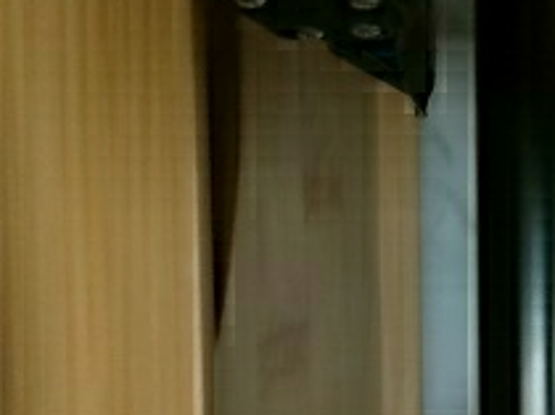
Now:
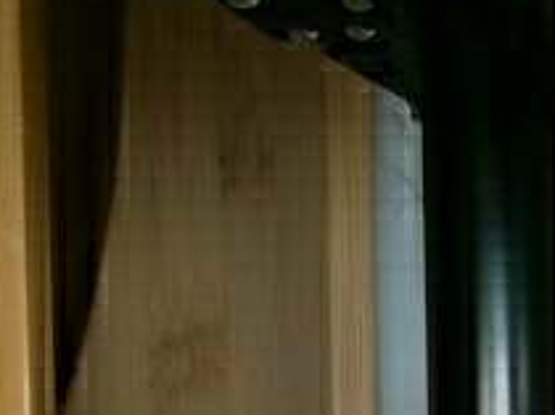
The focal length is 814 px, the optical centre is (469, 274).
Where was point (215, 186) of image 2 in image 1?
[302, 211]
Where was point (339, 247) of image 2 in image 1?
[392, 252]
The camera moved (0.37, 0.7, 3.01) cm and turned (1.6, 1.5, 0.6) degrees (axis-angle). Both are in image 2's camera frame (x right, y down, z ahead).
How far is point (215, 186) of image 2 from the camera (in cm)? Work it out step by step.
Same point in image 1: (302, 211)
Lens distortion: small
With the camera's turn undone = (302, 211) rotated by (-1.6, -1.5, -0.6) degrees = (279, 235)
Shift in x = 279 - 215 = 64 px
Pixels from centre = 279 - 469 = -190 px
Depth = (focal length * move right - pixels from centre * move ahead) / shift = (814 * 0.37 - (-190) * 3.01) / 64 = (301.18 - (-571.9)) / 64 = 873.08 / 64 = 13.6 cm
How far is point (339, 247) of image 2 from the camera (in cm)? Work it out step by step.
Same point in image 1: (392, 252)
Lens distortion: small
With the camera's turn undone = (392, 252) rotated by (-1.6, -1.5, -0.6) degrees = (370, 276)
Shift in x = 370 - 339 = 31 px
Pixels from centre = 370 - 469 = -99 px
Depth = (focal length * move right - pixels from centre * move ahead) / shift = (814 * 0.37 - (-99) * 3.01) / 31 = (301.18 - (-297.99)) / 31 = 599.17 / 31 = 19.3 cm
